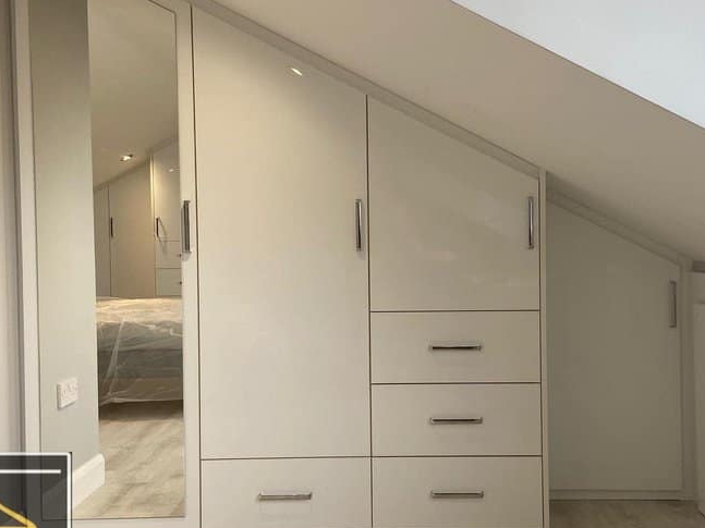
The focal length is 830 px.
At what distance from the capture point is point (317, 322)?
279 centimetres

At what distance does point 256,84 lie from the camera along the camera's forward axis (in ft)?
9.10

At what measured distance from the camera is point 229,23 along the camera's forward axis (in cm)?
276

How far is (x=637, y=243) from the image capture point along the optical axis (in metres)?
3.10

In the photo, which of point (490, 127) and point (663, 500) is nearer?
point (490, 127)

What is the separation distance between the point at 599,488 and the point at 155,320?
178cm

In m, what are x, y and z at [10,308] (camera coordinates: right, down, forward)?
(-1.11, 0.14, 2.71)

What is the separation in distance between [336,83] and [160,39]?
603 millimetres

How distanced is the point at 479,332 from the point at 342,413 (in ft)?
1.76

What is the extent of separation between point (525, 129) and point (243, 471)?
1.46 meters

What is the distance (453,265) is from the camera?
277 cm

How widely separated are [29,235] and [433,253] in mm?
1330

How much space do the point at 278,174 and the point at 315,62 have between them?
393 millimetres

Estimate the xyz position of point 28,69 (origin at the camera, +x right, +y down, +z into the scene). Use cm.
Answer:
(-106, -64, 275)

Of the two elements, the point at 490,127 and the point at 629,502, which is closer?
the point at 490,127

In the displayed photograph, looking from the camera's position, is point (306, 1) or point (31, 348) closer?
point (306, 1)

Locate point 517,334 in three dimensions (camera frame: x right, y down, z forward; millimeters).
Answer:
(556, 239, 2767)

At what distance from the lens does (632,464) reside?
3.14m

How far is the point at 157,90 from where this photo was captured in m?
2.79

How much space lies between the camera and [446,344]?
9.13 feet

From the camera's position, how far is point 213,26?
276 centimetres
